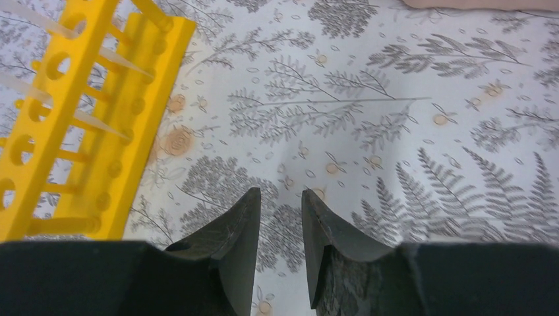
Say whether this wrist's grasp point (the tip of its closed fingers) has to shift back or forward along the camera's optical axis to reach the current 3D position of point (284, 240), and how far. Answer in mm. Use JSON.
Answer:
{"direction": "forward", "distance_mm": 76}

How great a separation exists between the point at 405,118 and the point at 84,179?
29.4cm

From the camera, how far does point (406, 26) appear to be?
0.764 ft

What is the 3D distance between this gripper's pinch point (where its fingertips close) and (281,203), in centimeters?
8.4

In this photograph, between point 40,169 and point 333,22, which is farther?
point 333,22

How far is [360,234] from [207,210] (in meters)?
0.184

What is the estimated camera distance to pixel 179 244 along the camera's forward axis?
7.9 centimetres

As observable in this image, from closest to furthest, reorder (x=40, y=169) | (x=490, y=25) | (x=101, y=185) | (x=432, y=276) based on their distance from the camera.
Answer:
(x=432, y=276) → (x=40, y=169) → (x=490, y=25) → (x=101, y=185)

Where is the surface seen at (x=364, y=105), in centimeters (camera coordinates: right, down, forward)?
(6.6, -4.5, 22.9)

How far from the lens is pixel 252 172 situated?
0.244m

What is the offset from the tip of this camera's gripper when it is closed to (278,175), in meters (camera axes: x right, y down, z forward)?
(-0.002, -0.006, 0.088)

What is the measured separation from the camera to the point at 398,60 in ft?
0.752

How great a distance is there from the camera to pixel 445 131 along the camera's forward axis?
209 millimetres

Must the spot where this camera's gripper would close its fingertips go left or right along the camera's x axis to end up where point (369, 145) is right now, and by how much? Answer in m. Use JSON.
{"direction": "right", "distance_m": 0.069}

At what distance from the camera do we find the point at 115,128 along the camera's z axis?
0.901 feet

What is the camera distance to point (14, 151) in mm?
197

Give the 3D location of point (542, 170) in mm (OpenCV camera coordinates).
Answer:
(174, 6, 189)

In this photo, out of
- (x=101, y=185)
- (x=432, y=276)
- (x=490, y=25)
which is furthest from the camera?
(x=101, y=185)

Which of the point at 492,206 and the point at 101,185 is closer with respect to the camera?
the point at 492,206

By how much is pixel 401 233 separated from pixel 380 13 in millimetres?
182

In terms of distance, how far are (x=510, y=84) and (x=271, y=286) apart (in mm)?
232

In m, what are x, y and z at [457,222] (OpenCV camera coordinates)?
(0.121, 0.042, 0.196)

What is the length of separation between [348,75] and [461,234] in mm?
147

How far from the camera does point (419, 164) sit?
21.0cm

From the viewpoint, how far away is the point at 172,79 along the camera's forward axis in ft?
0.923

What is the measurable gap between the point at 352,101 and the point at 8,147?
254 millimetres
